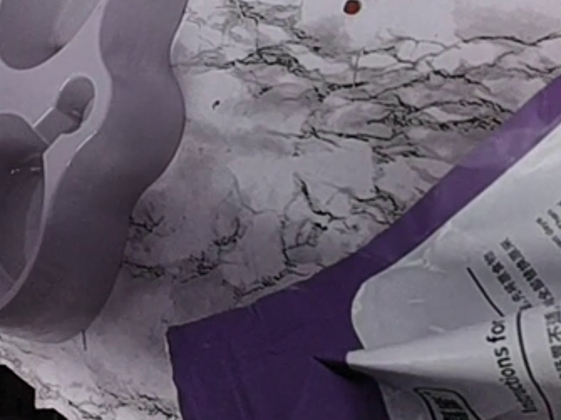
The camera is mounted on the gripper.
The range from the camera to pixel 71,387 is 342 mm.
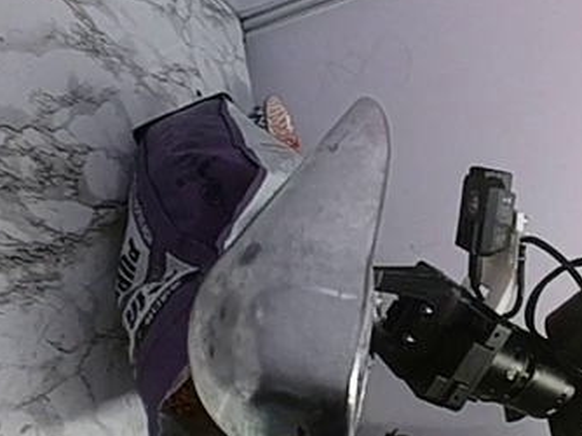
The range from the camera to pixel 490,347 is 330 mm.
